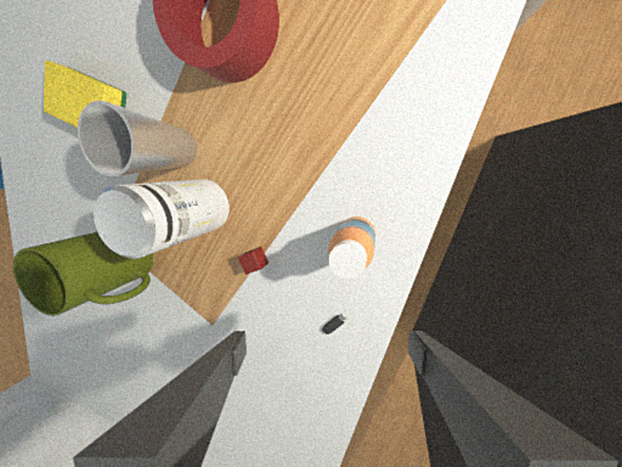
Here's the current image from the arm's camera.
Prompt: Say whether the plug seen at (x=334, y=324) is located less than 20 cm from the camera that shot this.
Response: No.

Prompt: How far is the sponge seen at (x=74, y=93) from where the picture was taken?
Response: ~31.5 cm.

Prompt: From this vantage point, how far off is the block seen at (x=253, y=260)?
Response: ~31.1 cm.

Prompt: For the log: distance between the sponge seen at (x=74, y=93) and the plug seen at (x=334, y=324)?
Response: ~43.1 cm.

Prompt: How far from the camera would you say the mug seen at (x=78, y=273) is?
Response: ~28.9 cm.

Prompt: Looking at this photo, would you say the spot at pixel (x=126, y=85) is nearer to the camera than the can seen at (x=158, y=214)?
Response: No.

